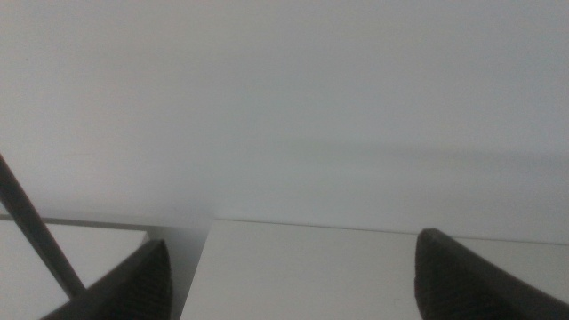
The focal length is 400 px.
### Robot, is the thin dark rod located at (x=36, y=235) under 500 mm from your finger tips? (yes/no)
yes

